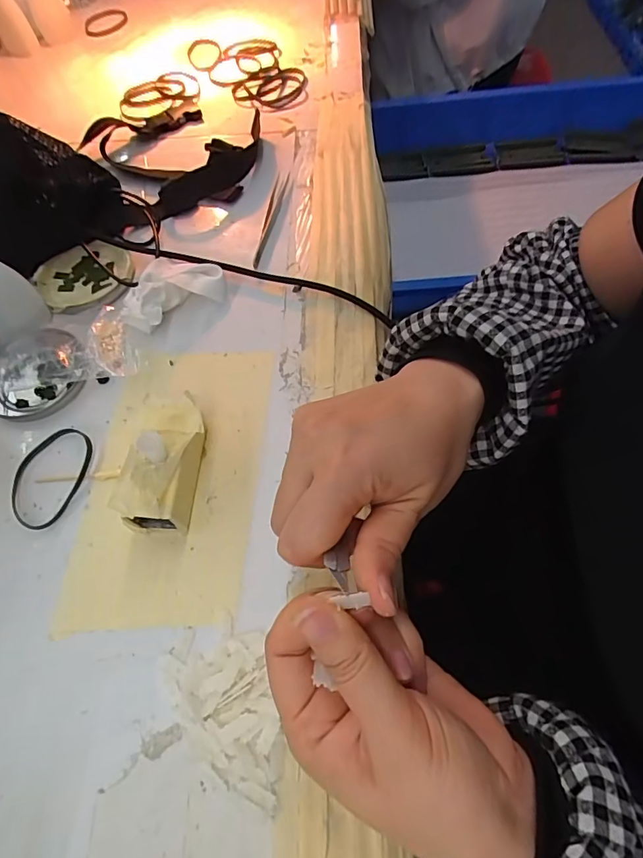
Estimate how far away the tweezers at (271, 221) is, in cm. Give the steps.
Edge pixels: (283, 177), (254, 268)
Real size parallel to the image plane ≈ 8.7 cm
Size in the image = √((283 - 254)² + (268 - 177)²) = 96 px
Focal length ≈ 460 px
Depth = focal length · real size / size in the image = 460 · 8.7 / 96 = 41.7 cm
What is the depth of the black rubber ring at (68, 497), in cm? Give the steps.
Edge pixels: (79, 430), (20, 524)
Real size parallel to the image plane ≈ 7.5 cm
Size in the image = √((79 - 20)² + (524 - 430)²) = 111 px
Depth = focal length · real size / size in the image = 460 · 7.5 / 111 = 31.1 cm
